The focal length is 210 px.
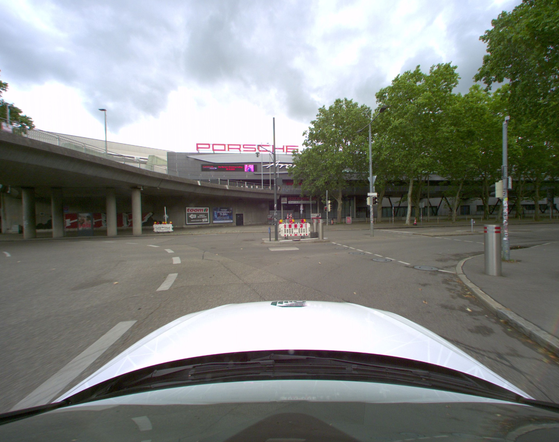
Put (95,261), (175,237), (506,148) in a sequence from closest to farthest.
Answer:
(506,148) → (95,261) → (175,237)

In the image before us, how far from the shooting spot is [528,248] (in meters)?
9.42

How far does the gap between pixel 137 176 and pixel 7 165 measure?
8.03 meters

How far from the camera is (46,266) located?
7619 millimetres

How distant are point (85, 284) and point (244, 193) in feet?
98.5

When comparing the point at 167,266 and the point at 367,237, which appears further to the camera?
the point at 367,237

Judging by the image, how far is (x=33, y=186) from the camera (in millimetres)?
22186

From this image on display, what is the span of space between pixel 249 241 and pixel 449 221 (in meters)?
34.3

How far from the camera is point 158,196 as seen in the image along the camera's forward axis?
32265mm

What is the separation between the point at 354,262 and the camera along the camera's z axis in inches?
295

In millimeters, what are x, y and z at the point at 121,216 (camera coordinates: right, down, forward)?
(-22831, -622, 31678)

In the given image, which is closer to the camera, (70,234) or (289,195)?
(70,234)

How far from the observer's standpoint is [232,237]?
1841 centimetres

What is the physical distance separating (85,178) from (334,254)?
22.4 meters

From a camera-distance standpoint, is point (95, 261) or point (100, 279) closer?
point (100, 279)

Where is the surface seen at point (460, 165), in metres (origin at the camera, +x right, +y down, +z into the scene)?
(20.31, -6.15, 23.39)

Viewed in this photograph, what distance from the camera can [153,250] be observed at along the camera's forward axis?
36.5 ft

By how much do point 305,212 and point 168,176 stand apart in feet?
89.2

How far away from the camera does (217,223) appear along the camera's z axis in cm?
3636

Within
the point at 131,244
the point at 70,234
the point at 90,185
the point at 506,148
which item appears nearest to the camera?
the point at 506,148

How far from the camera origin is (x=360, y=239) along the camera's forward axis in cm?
1396

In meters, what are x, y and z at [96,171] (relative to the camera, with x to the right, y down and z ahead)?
(-15.22, -4.10, 18.27)

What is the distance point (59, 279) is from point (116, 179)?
58.2 ft
